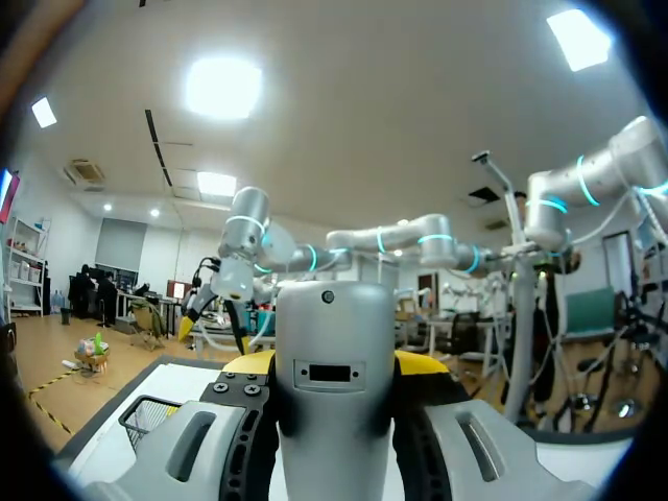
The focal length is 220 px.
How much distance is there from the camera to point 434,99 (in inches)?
55.63

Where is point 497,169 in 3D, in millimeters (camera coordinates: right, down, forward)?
(688, -388, 726)

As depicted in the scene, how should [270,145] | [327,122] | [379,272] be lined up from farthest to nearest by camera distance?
1. [379,272]
2. [270,145]
3. [327,122]

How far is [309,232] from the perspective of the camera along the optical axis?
15.259 ft

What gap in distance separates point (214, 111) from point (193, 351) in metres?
3.47

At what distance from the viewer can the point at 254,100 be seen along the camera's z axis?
1494 mm

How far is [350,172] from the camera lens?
2.69m

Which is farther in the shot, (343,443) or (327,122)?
(327,122)

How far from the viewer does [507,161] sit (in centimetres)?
192.2

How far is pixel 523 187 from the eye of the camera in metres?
2.33

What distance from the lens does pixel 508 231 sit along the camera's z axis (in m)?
3.69

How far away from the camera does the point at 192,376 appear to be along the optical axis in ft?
1.44

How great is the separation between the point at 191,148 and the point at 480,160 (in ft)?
9.28

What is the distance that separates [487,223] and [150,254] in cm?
727.8

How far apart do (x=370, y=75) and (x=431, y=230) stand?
1461 mm

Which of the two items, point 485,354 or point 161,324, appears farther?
point 161,324

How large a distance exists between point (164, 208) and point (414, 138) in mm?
4363

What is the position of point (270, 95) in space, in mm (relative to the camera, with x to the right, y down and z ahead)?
(-594, -1412, 1465)

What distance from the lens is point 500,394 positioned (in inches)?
56.86

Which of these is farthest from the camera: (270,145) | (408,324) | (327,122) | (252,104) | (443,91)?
(408,324)

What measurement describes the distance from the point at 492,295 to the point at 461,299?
2.434 ft

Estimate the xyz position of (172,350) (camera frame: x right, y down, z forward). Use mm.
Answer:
(-2671, 1470, 2571)
